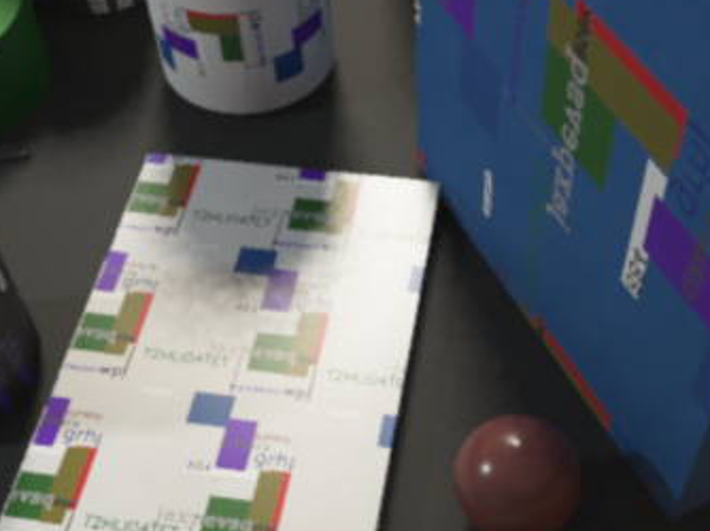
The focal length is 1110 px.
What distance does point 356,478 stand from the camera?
0.415 meters

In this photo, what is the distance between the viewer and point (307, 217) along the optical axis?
0.499 m

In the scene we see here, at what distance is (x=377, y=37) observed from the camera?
0.591 meters

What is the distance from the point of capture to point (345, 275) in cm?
47.7

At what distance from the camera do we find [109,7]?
0.601 metres

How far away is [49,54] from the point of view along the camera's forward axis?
593 millimetres

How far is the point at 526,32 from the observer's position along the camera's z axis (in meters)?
0.374

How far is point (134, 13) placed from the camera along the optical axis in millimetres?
611
